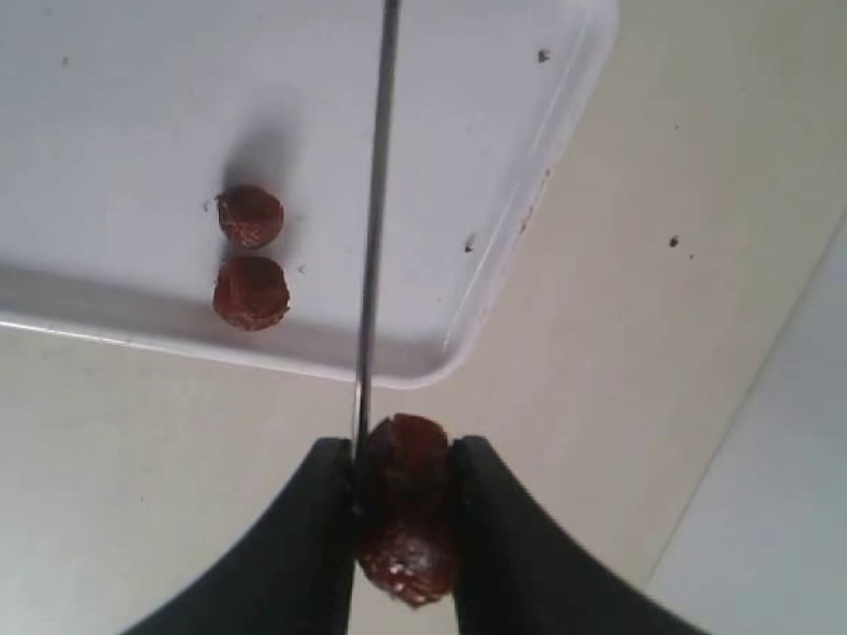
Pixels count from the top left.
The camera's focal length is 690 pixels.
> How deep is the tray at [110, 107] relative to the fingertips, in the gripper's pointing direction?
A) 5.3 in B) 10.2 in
A
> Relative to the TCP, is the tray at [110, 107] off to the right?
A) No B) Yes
A
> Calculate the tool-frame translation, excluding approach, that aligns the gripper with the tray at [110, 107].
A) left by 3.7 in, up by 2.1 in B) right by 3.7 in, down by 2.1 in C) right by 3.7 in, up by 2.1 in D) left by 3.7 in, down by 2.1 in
A
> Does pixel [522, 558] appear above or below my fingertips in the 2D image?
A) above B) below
B
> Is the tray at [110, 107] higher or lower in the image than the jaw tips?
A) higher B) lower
A
